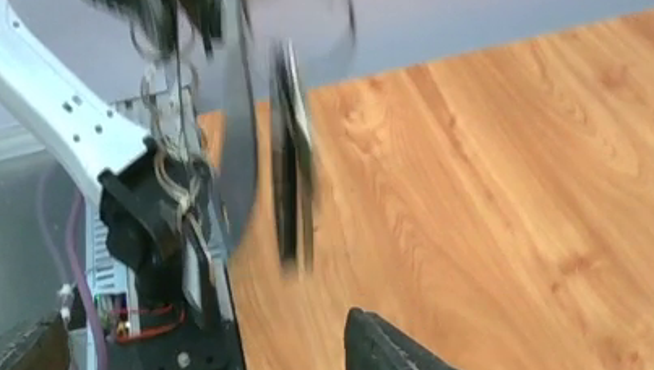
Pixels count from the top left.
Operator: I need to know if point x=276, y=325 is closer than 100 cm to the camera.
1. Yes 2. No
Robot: 1. Yes
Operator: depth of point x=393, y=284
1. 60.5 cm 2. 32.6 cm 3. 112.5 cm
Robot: 1. 60.5 cm
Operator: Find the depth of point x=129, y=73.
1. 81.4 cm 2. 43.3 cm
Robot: 1. 81.4 cm
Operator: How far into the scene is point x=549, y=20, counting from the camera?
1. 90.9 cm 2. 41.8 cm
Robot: 1. 90.9 cm
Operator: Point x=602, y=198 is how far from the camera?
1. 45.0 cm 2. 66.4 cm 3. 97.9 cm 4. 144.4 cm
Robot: 2. 66.4 cm
